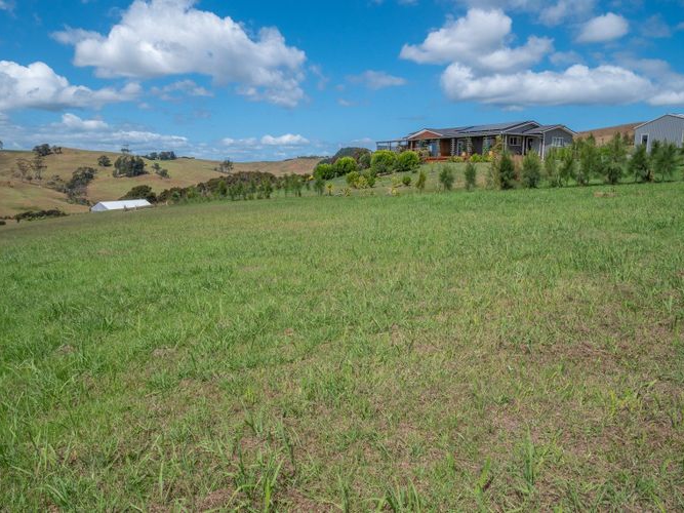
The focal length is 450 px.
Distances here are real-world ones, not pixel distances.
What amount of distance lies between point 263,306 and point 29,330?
7.33 feet

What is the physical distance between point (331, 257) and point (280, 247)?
152 centimetres

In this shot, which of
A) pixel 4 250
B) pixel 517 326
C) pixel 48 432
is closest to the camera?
pixel 48 432

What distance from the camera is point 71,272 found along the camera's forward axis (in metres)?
7.13

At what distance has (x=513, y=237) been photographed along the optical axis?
729 centimetres

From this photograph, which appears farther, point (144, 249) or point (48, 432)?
point (144, 249)

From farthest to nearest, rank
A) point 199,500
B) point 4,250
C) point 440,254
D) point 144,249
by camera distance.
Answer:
point 4,250 > point 144,249 > point 440,254 > point 199,500

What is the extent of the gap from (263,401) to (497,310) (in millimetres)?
2309

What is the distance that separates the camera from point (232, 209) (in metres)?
21.4

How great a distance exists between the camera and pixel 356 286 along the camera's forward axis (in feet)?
16.8

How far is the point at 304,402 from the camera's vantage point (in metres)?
2.75

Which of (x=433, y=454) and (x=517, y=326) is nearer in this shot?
(x=433, y=454)

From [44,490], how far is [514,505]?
2.15 m

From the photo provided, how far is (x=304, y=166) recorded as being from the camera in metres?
72.5

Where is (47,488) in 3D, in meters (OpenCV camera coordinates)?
(-1.38, 1.09, 2.12)

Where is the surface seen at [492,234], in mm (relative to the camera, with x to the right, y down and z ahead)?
(2550, -373, 7688)

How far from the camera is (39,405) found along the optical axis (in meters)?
2.95

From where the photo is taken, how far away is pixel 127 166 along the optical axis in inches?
2970

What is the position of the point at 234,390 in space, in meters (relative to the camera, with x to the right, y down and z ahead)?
(-0.70, 0.87, 2.96)

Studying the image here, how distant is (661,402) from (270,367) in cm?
244

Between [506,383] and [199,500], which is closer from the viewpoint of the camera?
[199,500]

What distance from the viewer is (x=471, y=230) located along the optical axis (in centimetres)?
834

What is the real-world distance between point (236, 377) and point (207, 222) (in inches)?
503
